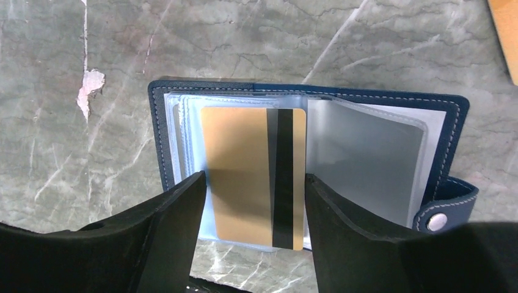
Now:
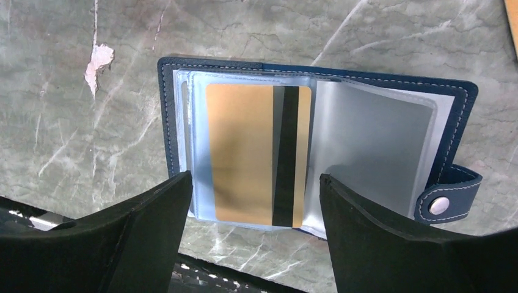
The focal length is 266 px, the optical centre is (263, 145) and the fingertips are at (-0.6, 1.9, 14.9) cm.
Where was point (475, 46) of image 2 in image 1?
[465, 59]
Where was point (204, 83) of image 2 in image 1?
[198, 106]
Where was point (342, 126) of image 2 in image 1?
[336, 144]
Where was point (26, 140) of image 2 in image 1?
[21, 165]
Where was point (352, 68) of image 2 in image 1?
[343, 84]
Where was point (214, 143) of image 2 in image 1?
[211, 166]
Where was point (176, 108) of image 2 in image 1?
[168, 131]
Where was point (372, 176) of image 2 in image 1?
[367, 193]
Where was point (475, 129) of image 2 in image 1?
[470, 140]
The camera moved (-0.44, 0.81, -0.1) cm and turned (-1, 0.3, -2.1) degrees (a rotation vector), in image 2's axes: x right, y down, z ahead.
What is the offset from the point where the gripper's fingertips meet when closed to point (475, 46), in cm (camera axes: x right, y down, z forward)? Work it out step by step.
Match in image 1: (465, 59)
Lens distortion: small
Without the rotation = (465, 59) rotated by (1, -0.3, 2.1) degrees = (467, 62)
Parallax in y = 62 - 46 = 16 px
Pixels from centre = 62 - 145 = -83 px
Depth = (focal length · move down - pixels from centre · move ahead) / parallax = (266 · 0.81 - (-83) · (-0.1)) / 16 = (215.46 - 8.3) / 16 = 207.16 / 16 = 12.9 cm
Right of the camera ≈ 10.4 cm
Down from the camera ≈ -4.9 cm
Offset = (right, down, depth) - fingertips = (10.4, -4.9, 12.9) - (-0.6, 1.9, 14.9) = (11.0, -6.8, -2.0) cm
Between the fingers? no
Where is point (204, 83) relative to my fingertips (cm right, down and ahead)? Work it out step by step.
Match in image 1: (198, 106)
Lens distortion: small
Without the rotation = (198, 106) rotated by (1, -0.3, 2.1) degrees = (198, 99)
Parallax in y = 99 - 83 = 16 px
Pixels from centre = 99 - 145 = -46 px
Depth = (focal length · move down - pixels from centre · move ahead) / parallax = (266 · 0.81 - (-46) · (-0.1)) / 16 = (215.46 - 4.6) / 16 = 210.86 / 16 = 13.2 cm
Right of the camera = (x - centre x) · depth / focal length = (204 - 263) · 13.2 / 266 = -2.9 cm
Down from the camera = (y - centre y) · depth / focal length = (83 - 145) · 13.2 / 266 = -3.1 cm
Offset = (right, down, depth) - fingertips = (-2.9, -3.1, 13.2) - (-0.6, 1.9, 14.9) = (-2.3, -5.0, -1.7) cm
Between the fingers? no
